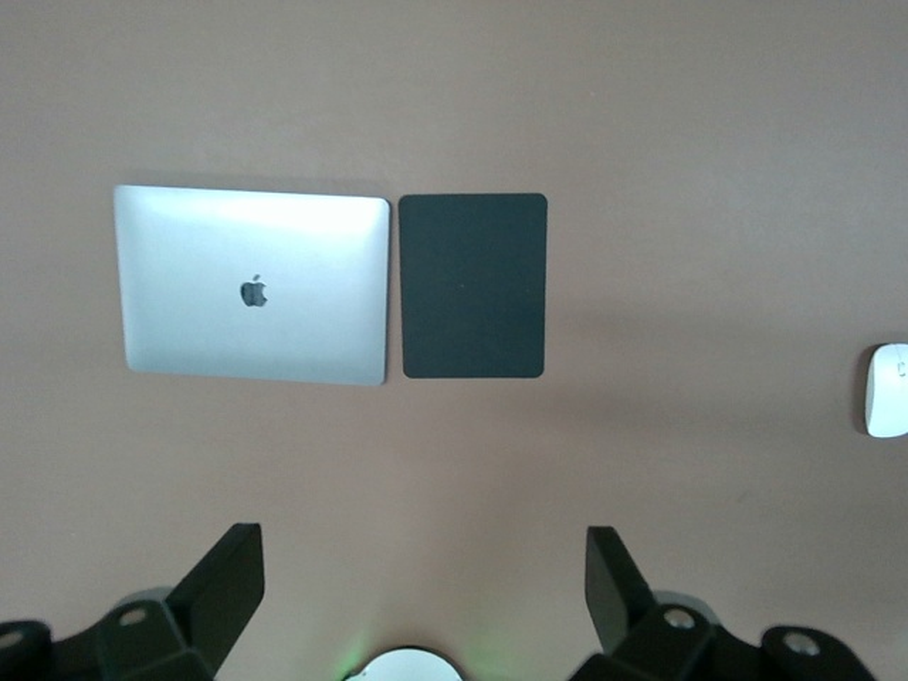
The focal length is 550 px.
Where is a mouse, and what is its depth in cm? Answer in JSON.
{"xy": [886, 389], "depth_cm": 62.0}
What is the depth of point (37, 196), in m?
0.61
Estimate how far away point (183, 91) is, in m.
0.58
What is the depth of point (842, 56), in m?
0.57
